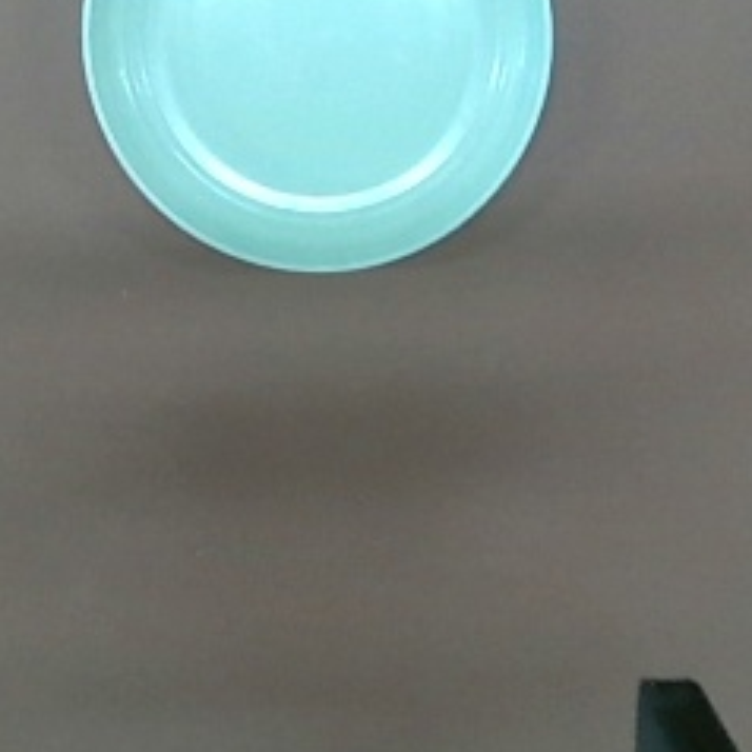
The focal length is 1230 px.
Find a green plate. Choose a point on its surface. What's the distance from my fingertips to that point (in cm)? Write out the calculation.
Where the fingertips would meet: pixel (280, 707), depth ≈ 16.4 cm
Green plate: pixel (317, 23), depth ≈ 52.9 cm
Ahead = object depth − fingertip depth = 52.9 − 16.4 = 36.5 cm
Right of the fingertips ≈ -0.7 cm
Down from the fingertips ≈ -15.7 cm
Distance = √(ahead² + right² + down²) = √(36.5² + (-0.7)² + (-15.7)²) = 39.7 cm
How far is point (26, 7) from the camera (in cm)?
53.2
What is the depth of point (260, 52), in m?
0.530
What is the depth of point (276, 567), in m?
0.588
